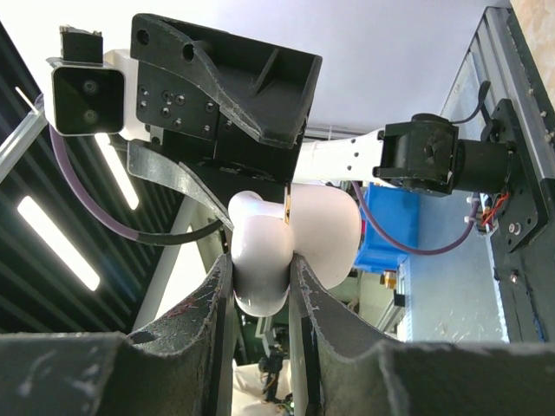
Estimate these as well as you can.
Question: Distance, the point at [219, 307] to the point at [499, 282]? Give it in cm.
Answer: roughly 43.9 cm

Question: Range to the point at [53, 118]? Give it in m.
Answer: The depth is 0.217 m.

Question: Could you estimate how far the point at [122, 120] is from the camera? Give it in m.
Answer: I'd estimate 0.241 m.

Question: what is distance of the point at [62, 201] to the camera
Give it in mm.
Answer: Close to 2820 mm.

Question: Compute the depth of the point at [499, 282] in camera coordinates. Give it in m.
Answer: It's roughly 0.432 m from the lens.

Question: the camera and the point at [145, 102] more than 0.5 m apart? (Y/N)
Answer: N

